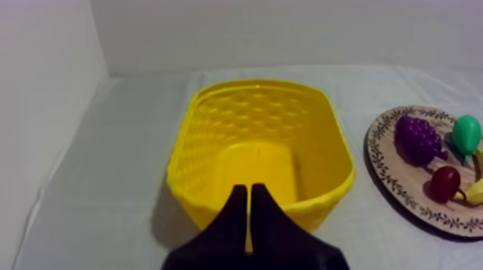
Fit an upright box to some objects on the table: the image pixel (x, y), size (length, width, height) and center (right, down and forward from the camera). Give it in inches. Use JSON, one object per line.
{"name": "yellow plastic basket", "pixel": [287, 137], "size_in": [9.2, 7.6, 4.4], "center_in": [1.0, 1.3, 14.2]}

